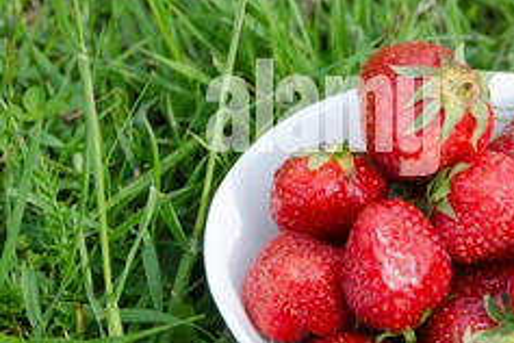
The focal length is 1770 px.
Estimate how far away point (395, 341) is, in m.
0.50
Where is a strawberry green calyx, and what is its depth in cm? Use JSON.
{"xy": [447, 96], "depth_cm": 49.3}
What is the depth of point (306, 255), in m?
0.49
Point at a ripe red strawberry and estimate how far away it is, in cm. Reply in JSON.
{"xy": [421, 109], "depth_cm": 49.4}
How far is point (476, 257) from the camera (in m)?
0.50
